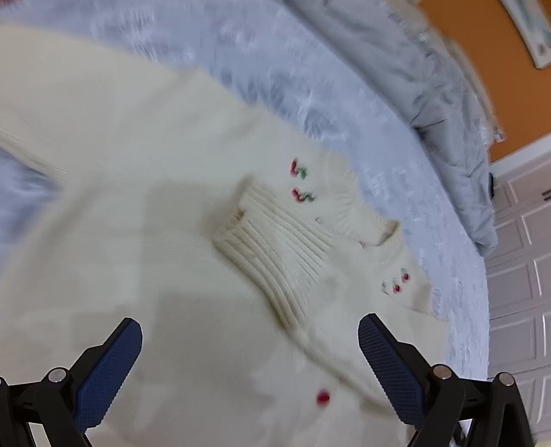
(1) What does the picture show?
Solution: A two-fingered black gripper is held over a cream garment with small red details, lying on a grey and white patterned fabric.
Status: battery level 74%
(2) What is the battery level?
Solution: The battery level is 74%.
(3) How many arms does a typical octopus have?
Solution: A typical octopus has eight arms.
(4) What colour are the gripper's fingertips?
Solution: Black
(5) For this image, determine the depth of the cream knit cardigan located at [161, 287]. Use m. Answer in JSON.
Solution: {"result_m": 0.162}
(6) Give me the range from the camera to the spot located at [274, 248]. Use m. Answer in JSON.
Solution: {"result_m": 0.213}
